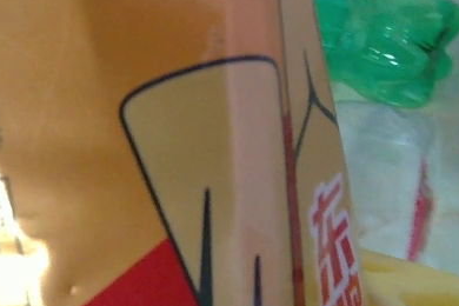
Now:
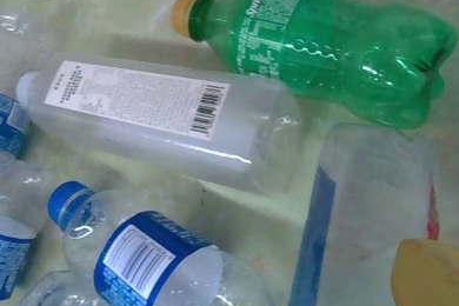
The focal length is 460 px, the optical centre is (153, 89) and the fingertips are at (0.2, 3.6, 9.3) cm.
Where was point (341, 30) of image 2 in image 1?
[345, 8]
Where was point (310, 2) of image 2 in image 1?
out of view
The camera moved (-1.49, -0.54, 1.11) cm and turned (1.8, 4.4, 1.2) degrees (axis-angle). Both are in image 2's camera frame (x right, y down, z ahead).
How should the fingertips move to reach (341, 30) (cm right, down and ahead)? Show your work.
Same point in image 1: (345, 8)
Lens distortion: small
Without the rotation = (345, 8) rotated by (-1.8, -4.4, -1.2) degrees = (302, 21)
Parallax in x = 302 - 341 = -39 px
Pixels from centre = 302 - 153 = 149 px
Depth = (focal length × move right - pixels from centre × move ahead) / parallax = (460 × (-1.49) - 149 × 1.11) / (-39) = (-685.4 - 165.39) / (-39) = -850.79 / (-39) = 21.8 cm
Right of the camera = (x - centre x) × depth / focal length = (341 - 153) × 21.8 / 460 = 8.9 cm
Down from the camera = (y - centre y) × depth / focal length = (30 - 89) × 21.8 / 460 = -2.8 cm
From the fingertips = (right, down, depth) - fingertips = (8.9, -2.8, 21.8) - (0.2, 3.6, 9.3) = (8.7, -6.4, 12.5) cm
Between the fingers? no
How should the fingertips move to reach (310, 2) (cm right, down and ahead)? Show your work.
Same point in image 1: out of view, so can't triangulate
Estimated depth ≈ 23.7 cm
Right of the camera = (x - centre x) × depth / focal length = (310 - 153) × 23.7 / 460 = 8.1 cm
Down from the camera = (y - centre y) × depth / focal length = (2 - 89) × 23.7 / 460 = -4.5 cm
From the fingertips = (right, down, depth) - fingertips = (8.1, -4.5, 23.7) - (0.2, 3.6, 9.3) = (7.9, -8.1, 14.4) cm
Between the fingers? no
